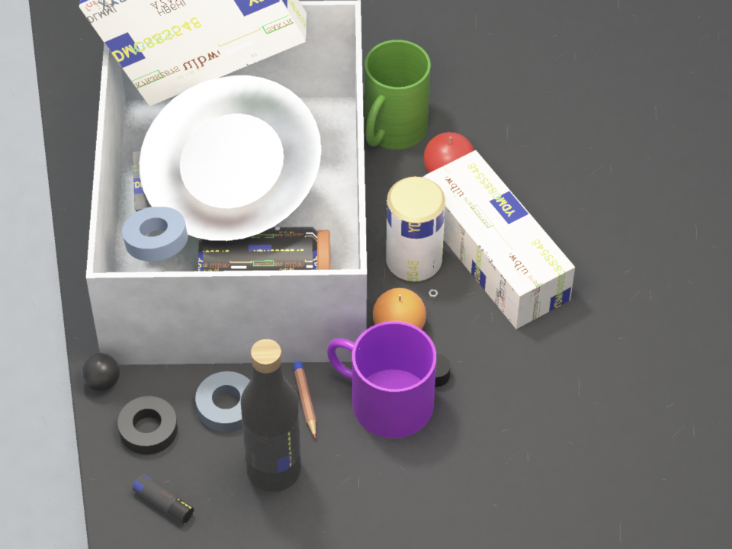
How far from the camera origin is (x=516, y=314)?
91.28 inches

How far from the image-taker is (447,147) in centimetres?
242.5

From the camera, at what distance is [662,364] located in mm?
2312

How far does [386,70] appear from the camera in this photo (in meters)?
2.487

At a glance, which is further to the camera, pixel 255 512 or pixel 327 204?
pixel 327 204

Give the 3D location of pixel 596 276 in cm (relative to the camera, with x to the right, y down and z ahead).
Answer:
(27.1, 0.2, 238.5)

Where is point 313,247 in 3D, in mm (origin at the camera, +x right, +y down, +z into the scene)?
(-59, -31, 2296)

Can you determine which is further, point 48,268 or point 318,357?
point 48,268

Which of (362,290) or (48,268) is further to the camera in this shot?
(48,268)

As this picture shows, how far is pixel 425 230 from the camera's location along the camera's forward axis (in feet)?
7.534

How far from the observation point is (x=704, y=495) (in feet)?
7.262

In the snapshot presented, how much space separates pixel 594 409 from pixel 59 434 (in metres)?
1.085

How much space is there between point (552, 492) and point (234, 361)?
0.391 metres

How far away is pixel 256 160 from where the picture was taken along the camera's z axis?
2.316m

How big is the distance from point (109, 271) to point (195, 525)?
33.1cm

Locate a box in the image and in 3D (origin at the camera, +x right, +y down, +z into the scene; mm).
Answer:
[502, 242], at (156, -37, 2329)

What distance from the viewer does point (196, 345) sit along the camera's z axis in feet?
7.482

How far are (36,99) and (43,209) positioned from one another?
239mm

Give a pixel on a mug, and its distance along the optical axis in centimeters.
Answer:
(396, 94), 241.3 centimeters
